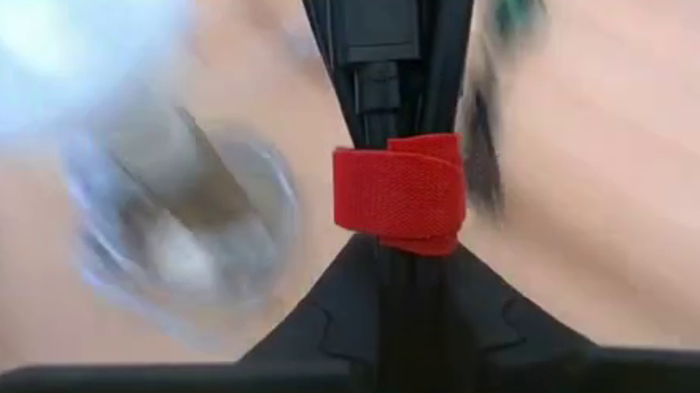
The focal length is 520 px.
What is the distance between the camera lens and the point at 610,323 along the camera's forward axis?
0.273 metres

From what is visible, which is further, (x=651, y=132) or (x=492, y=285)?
(x=651, y=132)

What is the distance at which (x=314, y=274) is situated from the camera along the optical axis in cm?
30.2

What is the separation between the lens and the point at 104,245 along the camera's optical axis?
0.317 m

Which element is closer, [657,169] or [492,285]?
[492,285]

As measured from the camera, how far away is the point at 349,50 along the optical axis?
8.9cm

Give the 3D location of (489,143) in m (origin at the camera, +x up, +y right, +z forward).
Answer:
(0.034, 0.089, 0.328)

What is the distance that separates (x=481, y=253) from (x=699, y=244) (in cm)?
11.8

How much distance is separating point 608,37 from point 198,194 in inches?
11.71

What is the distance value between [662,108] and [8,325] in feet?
1.395

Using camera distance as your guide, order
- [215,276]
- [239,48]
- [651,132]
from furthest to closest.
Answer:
1. [239,48]
2. [651,132]
3. [215,276]

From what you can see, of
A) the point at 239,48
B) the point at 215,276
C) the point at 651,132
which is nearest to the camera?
the point at 215,276

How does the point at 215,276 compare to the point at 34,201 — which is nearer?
the point at 215,276

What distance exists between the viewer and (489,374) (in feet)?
0.204

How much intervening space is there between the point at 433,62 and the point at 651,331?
24.6cm

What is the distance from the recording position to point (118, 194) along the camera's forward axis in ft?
0.993

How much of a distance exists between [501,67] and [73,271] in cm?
31.1

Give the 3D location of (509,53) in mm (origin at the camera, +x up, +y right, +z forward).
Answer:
(101, 113, 360)

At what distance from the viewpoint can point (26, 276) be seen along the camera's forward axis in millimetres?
323

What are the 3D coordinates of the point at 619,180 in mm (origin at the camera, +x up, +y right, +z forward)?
(10, 161, 308)

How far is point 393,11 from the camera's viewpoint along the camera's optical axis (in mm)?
89

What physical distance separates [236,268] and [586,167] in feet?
0.710

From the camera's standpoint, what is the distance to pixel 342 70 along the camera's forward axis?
90 millimetres
